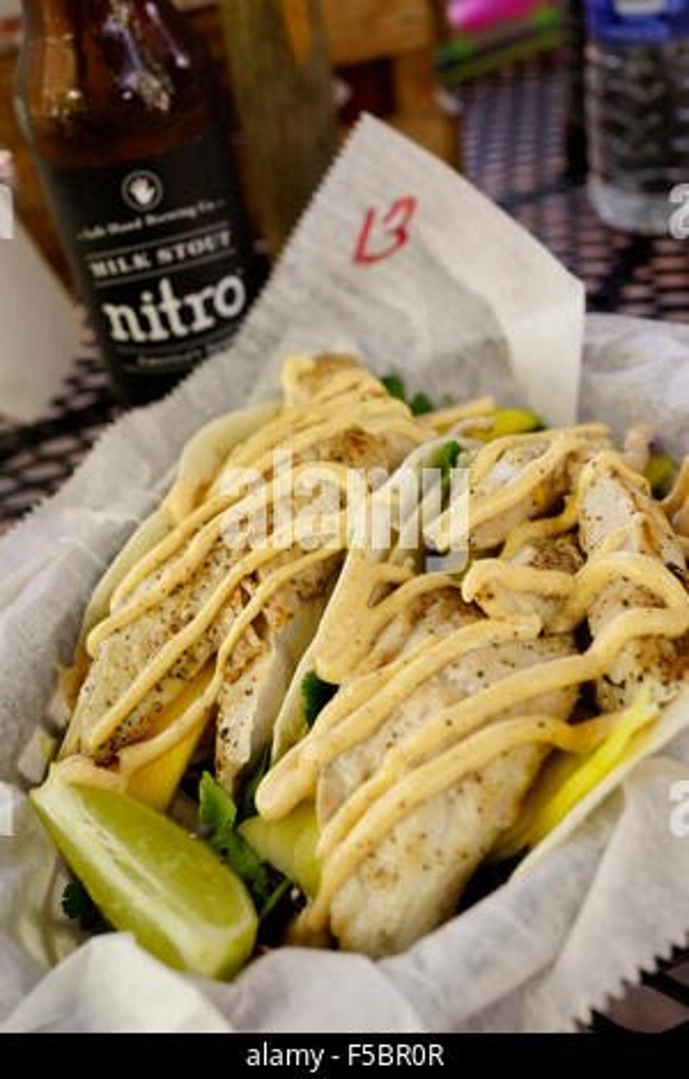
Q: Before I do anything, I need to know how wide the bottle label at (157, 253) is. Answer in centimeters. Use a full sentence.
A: The real width of the bottle label at (157, 253) is roughly 6.5 centimeters.
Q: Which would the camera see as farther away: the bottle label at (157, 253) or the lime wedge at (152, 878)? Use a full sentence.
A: Comparing how far the bottle label at (157, 253) and the lime wedge at (152, 878) are from the camera, the farther is the bottle label.
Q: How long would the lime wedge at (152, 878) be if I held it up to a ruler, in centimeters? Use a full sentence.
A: In real life, the lime wedge at (152, 878) is about 5.6 centimeters long.
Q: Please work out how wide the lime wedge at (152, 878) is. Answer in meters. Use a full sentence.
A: In reality, the lime wedge at (152, 878) is 0.025 meters wide.
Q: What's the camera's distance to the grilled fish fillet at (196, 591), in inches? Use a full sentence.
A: In camera coordinates, the grilled fish fillet at (196, 591) has a depth of 15.3 inches.
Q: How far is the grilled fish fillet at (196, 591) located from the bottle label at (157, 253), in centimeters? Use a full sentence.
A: The grilled fish fillet at (196, 591) and the bottle label at (157, 253) sit about 13.0 centimeters from each other.
